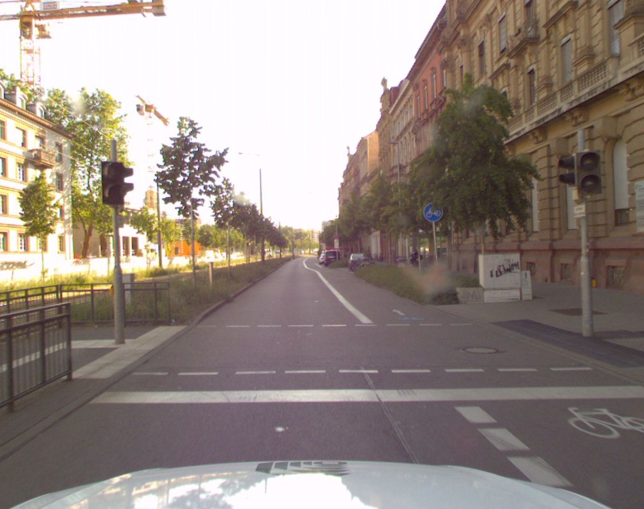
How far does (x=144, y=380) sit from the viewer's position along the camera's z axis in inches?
271

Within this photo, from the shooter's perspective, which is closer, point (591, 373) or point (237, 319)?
point (591, 373)

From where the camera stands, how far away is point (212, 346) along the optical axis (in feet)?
30.7

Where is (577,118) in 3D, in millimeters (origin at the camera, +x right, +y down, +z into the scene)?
(8944, -4750, 20234)

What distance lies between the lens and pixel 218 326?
1229cm

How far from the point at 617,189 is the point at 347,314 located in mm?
10811

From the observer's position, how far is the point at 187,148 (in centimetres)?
1879

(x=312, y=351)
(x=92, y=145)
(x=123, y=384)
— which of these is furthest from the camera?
(x=92, y=145)

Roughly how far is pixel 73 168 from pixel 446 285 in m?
56.5

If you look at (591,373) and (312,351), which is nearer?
(591,373)

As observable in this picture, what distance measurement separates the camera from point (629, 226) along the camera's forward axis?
1827cm

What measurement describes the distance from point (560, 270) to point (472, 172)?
7.24 metres

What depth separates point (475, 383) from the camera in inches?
261

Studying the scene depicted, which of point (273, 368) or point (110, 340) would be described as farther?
point (110, 340)

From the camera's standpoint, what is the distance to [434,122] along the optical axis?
18431 millimetres

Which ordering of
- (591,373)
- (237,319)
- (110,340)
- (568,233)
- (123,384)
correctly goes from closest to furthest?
(123,384)
(591,373)
(110,340)
(237,319)
(568,233)

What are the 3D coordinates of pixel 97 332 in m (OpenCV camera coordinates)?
(-4.65, 1.58, 11.23)

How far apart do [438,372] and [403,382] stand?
77 centimetres

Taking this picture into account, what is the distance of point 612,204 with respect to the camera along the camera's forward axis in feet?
62.8

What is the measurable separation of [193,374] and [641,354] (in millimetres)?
6371

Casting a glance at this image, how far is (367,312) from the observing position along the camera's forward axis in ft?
49.6

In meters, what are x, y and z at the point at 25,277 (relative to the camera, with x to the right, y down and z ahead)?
(-15.60, 1.21, 28.32)

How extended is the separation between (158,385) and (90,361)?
6.77 ft
